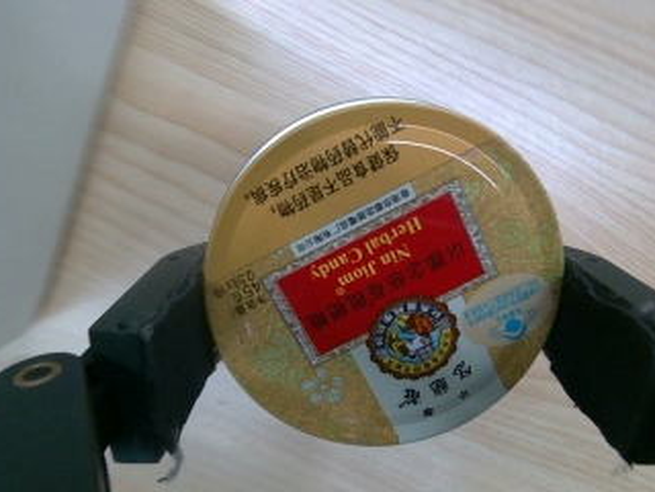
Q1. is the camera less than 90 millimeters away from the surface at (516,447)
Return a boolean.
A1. false

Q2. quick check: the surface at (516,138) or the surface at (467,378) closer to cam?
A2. surface at (467,378)

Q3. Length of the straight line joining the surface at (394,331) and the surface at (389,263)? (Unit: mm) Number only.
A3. 12

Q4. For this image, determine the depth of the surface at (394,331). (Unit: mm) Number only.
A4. 77

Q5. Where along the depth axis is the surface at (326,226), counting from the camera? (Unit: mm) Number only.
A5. 74

